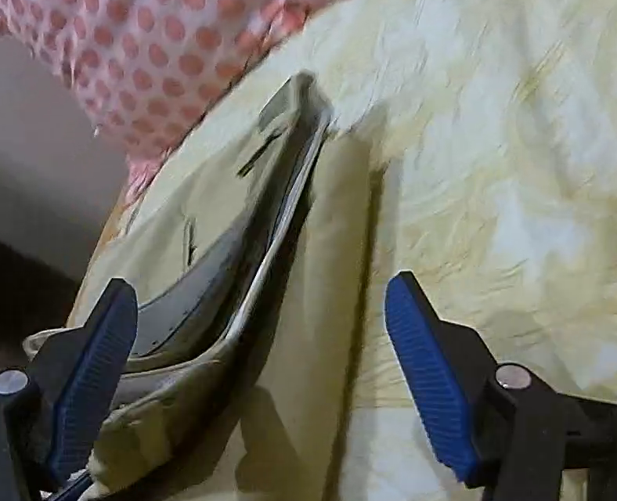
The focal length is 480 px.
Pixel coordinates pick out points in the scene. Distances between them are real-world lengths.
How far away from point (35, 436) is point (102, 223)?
3.626ft

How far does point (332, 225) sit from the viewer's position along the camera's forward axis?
17.6 cm

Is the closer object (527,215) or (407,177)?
(527,215)

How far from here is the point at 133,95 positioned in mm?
537

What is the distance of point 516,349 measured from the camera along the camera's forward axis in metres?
0.12

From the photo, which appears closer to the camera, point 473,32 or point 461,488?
point 461,488

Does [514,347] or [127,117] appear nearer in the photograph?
[514,347]

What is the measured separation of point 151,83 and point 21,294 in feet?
2.83

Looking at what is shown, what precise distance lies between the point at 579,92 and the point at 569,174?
30 mm

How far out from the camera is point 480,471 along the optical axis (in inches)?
2.81

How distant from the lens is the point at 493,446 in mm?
73

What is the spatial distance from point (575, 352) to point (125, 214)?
675 mm

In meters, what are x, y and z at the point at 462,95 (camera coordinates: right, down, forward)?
(0.064, -0.061, 0.183)

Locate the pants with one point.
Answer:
(264,279)

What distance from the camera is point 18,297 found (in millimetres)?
1106

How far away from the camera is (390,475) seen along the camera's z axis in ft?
0.43

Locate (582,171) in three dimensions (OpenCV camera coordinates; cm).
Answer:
(7.9, -1.9, 12.2)

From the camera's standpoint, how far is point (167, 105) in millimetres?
534
